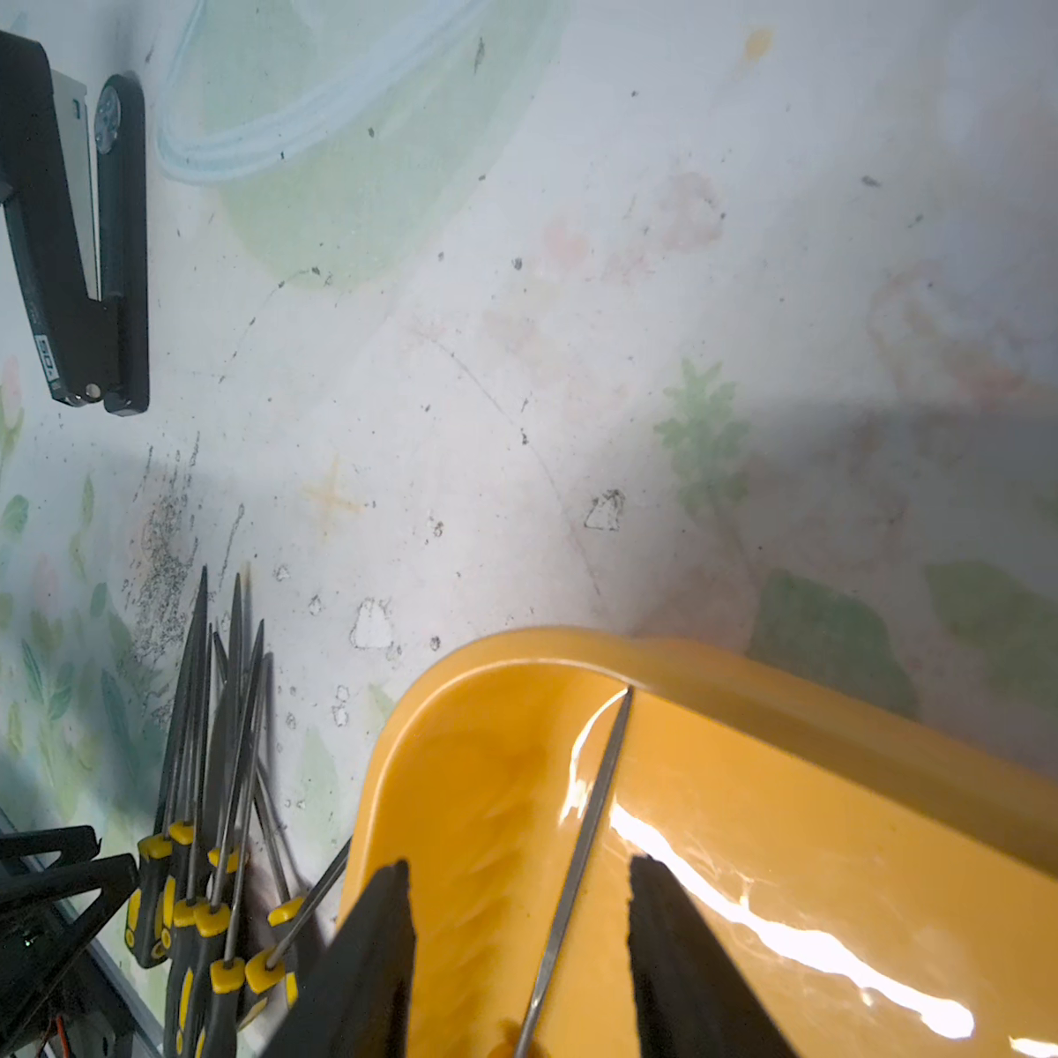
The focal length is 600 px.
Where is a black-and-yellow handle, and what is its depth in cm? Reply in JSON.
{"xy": [152, 897], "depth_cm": 28.4}
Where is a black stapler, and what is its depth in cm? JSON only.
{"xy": [81, 284], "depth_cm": 27.9}
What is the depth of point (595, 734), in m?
0.16
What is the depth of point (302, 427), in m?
0.23
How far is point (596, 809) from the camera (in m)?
0.16
